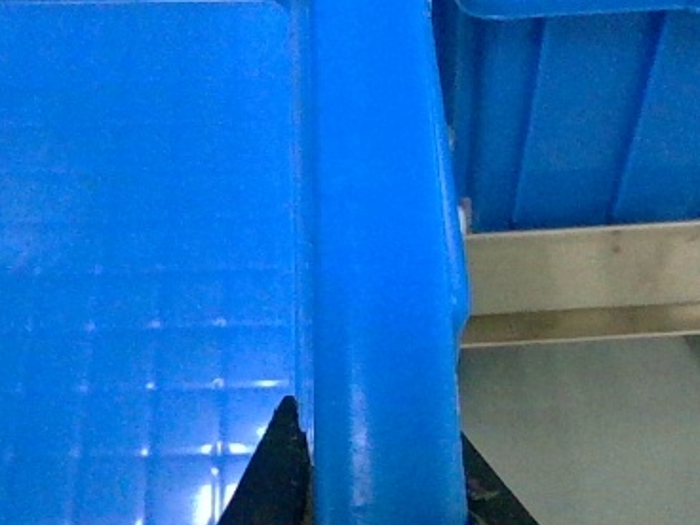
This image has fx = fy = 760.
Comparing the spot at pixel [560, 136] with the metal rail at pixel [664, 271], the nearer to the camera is the spot at pixel [560, 136].
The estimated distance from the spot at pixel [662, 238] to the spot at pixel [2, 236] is 16.6 inches.
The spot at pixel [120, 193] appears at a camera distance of 10.6 inches.
